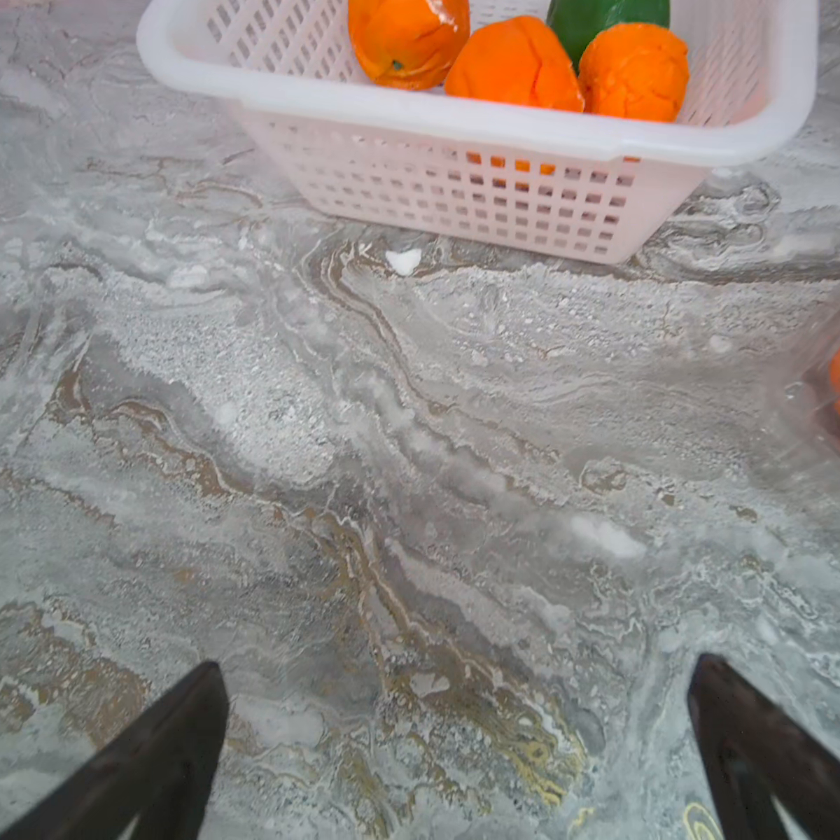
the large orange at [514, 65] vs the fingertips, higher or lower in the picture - Higher
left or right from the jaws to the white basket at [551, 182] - Right
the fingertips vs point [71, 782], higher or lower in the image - Higher
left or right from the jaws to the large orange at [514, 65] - Right
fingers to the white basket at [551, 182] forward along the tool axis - 157 millimeters
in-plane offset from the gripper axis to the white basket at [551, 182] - Right by 39 millimeters, up by 79 millimeters
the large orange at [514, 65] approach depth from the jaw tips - 211 millimeters
